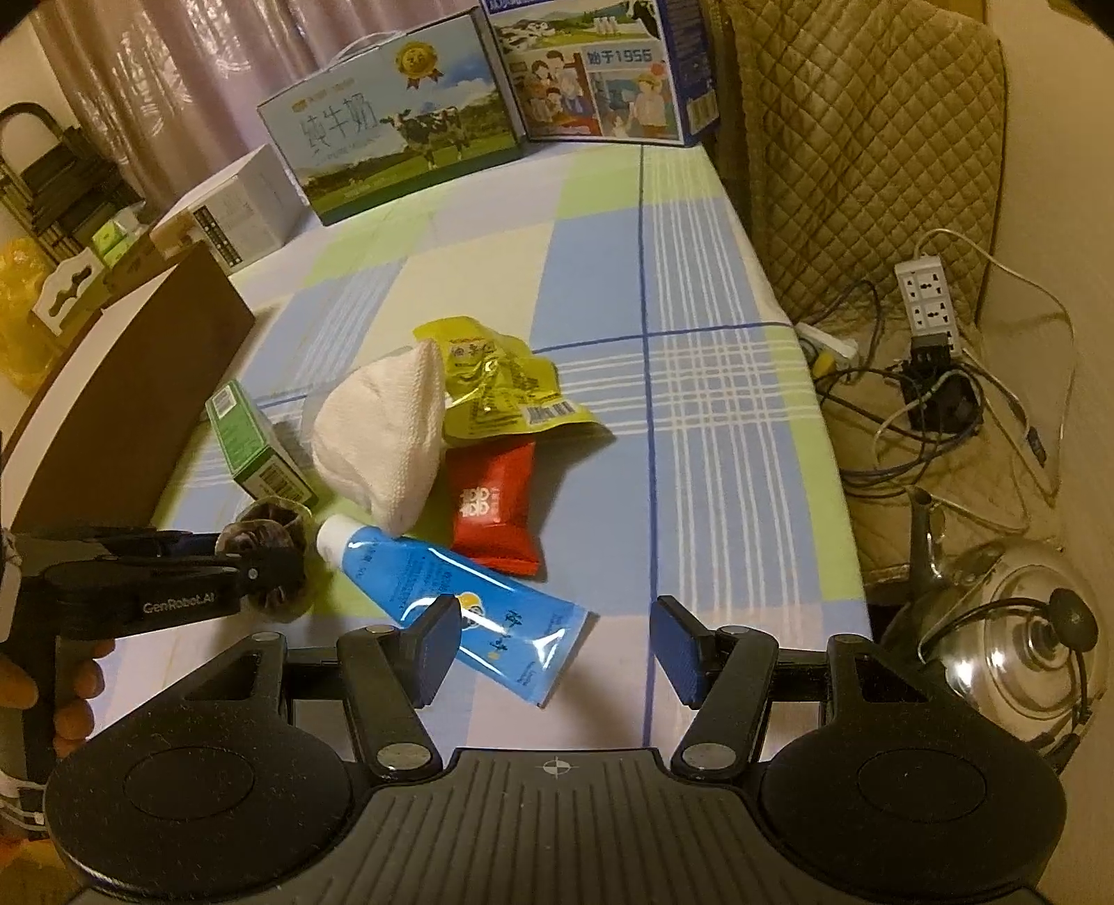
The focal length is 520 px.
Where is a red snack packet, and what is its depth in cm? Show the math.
Location: (495, 500)
Endpoints: (455, 509), (528, 506)
Size in pixels = √((528 − 455)² + (509 − 506)²) = 73 px
Physical size ≈ 3.4 cm
Distance from the camera = focal length × physical size ÷ size in pixels = 520 × 3.4 ÷ 73 = 24.2 cm
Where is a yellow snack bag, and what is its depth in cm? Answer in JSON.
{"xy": [502, 389], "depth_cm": 26.9}
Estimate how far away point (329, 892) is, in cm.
3.3
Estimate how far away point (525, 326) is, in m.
0.344
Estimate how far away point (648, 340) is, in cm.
30.7
